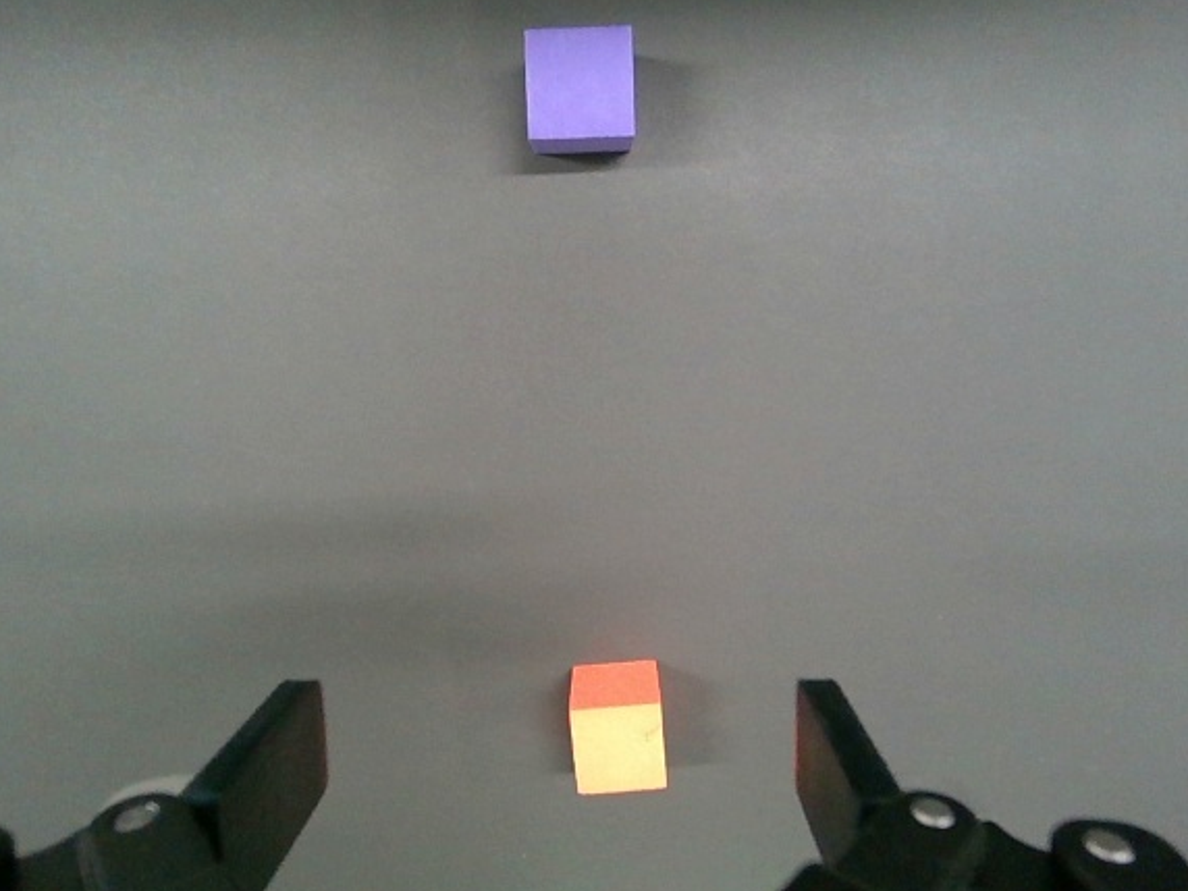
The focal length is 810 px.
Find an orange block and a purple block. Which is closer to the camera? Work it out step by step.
Orange block: pixel (617, 734), depth ≈ 52.4 cm
Purple block: pixel (580, 67), depth ≈ 45.7 cm
Depths: 45.7 < 52.4
Closer to the camera: purple block
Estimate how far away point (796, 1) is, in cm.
50.2
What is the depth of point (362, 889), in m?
0.62
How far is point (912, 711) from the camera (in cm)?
58.5
